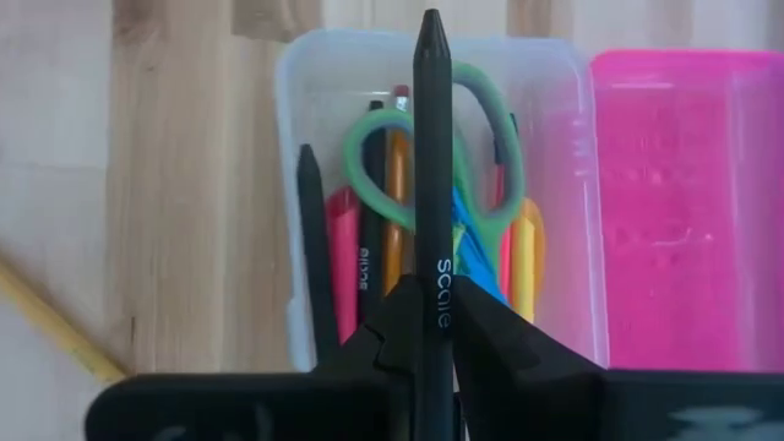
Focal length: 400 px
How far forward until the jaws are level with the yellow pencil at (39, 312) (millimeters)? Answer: around 29 millimeters
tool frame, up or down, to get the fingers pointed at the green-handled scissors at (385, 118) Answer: up
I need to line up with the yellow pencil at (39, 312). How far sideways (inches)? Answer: left: 5.5 inches
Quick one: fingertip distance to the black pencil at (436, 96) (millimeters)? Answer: around 51 millimeters
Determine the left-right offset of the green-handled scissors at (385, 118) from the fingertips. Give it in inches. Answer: left: 0.5 inches
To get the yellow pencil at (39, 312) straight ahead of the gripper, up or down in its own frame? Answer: down
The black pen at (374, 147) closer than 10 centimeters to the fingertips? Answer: yep
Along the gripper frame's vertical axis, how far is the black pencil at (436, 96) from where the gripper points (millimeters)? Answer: up: 51 millimeters
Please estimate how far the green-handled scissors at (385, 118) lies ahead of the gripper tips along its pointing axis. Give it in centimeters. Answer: around 6.8 centimeters
